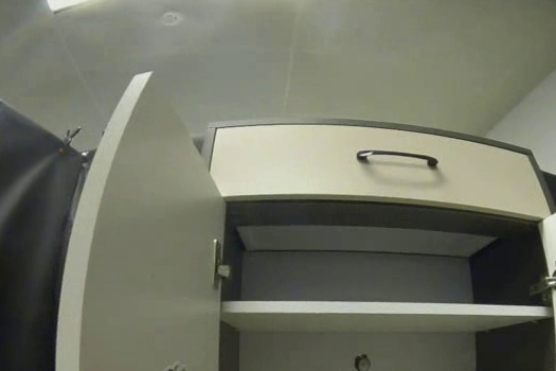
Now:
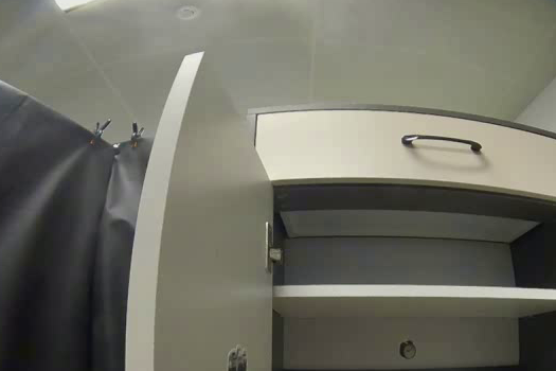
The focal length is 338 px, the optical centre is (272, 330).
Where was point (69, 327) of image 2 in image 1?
[30, 336]
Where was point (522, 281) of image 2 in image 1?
[478, 296]
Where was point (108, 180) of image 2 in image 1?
[74, 190]
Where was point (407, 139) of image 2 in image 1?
[361, 155]
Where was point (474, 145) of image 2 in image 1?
[431, 161]
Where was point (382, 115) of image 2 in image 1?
[342, 129]
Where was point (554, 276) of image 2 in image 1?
[510, 291]
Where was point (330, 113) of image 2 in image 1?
[289, 129]
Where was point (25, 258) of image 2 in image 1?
out of view
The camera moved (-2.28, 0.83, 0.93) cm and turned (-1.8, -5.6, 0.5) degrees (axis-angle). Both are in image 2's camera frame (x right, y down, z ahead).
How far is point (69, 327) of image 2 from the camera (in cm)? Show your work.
Match in image 1: (30, 336)
Lens distortion: too large to triangulate
Depth by eye ≈ 62.9 cm
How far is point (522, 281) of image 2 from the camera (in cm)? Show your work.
Match in image 1: (478, 296)
Lens distortion: too large to triangulate
Depth by eye ≈ 53.8 cm
